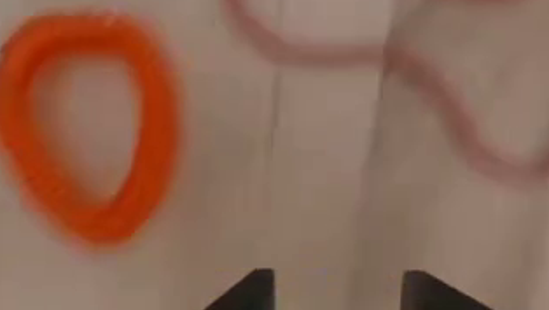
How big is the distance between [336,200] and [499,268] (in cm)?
4.7

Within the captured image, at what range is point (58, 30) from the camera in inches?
5.59

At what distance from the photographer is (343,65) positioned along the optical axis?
0.485 feet

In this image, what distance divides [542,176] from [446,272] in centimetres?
3.6

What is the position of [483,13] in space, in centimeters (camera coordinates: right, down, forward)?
(5.4, -3.7, 14.7)

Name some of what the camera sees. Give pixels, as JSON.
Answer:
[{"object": "ribbed orange plastic ring", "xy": [81, 121]}, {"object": "looping red rubber band", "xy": [507, 42]}]

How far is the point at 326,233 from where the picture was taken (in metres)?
0.148

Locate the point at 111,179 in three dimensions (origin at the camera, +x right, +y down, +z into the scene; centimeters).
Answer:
(-4.2, 0.6, 14.6)

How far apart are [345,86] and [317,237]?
0.040 metres

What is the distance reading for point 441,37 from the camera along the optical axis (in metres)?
0.147

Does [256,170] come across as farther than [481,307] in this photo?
Yes

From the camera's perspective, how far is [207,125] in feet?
0.487

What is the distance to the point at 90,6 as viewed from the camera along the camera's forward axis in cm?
14.9

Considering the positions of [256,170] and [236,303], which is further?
[256,170]

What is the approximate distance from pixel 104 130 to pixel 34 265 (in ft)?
0.133

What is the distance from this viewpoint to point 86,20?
0.143 metres

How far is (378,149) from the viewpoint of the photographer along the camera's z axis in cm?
14.8
